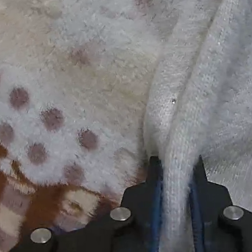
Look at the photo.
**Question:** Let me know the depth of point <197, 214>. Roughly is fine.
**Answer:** 3 inches

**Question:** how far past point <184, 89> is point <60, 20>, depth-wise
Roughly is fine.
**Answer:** 1 inch

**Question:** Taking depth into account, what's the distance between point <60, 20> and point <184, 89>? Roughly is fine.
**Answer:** 3 inches

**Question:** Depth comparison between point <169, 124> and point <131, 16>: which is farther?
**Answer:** point <131, 16>

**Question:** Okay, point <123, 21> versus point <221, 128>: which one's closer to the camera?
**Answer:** point <221, 128>

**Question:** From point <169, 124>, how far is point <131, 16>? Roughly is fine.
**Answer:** 3 inches

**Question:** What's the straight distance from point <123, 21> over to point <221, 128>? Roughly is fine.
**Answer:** 3 inches

